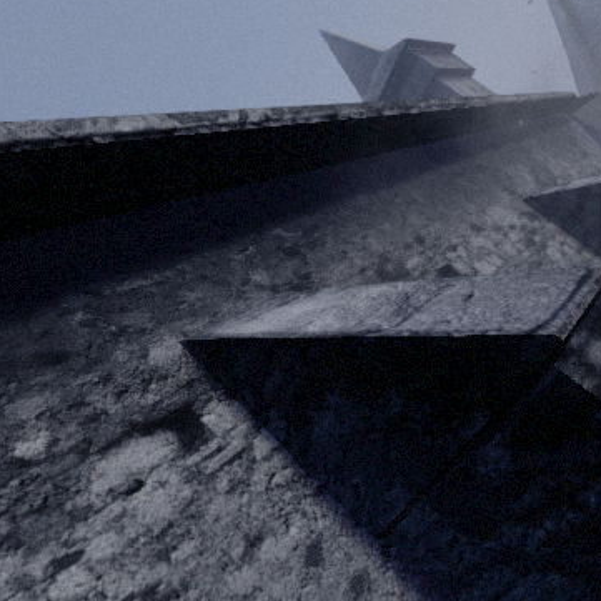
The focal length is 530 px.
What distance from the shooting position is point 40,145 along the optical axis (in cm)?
237

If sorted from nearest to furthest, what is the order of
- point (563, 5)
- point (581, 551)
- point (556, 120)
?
point (581, 551)
point (556, 120)
point (563, 5)

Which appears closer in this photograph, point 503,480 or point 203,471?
point 503,480

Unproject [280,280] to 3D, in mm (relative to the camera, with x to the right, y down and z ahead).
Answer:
(-100, -117, 3195)

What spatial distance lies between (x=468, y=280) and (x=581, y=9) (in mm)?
17323

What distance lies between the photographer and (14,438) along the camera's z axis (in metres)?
2.07

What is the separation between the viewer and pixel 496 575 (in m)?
1.86

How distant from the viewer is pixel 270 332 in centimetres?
226

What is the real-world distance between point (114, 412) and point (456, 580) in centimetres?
152

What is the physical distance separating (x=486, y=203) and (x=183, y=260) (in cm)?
328

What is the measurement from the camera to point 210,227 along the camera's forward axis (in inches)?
132

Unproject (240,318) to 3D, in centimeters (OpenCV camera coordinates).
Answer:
(-28, 9, 267)

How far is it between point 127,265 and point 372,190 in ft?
7.44

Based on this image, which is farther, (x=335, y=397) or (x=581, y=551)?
(x=335, y=397)

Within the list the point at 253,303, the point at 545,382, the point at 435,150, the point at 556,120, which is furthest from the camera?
the point at 556,120

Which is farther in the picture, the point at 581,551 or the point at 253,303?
the point at 253,303

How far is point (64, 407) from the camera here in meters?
2.21

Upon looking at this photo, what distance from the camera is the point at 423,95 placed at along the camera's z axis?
20341 mm

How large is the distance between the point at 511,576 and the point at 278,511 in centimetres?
91

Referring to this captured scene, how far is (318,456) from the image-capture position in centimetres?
223

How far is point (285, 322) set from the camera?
7.72ft

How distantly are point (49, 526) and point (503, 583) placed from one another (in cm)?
159

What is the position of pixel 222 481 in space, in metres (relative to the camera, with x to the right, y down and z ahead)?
(-0.30, 0.72, 2.17)
